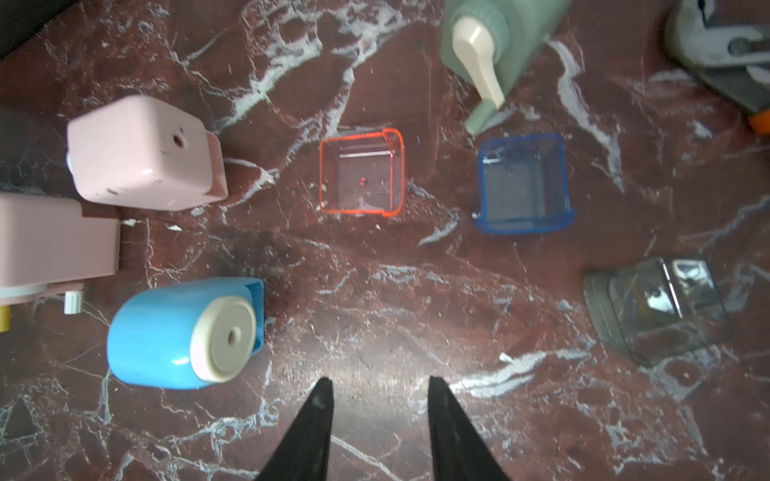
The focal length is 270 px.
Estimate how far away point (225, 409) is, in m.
0.241
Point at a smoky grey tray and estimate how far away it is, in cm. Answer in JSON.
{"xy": [657, 310], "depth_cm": 18.4}
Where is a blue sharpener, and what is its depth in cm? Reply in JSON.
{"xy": [184, 332], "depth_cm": 15.4}
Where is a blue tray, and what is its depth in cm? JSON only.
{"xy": [523, 184], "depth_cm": 19.9}
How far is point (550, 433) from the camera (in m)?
0.195
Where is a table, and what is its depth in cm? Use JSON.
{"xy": [375, 292], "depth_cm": 21.8}
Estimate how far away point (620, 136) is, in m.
0.189
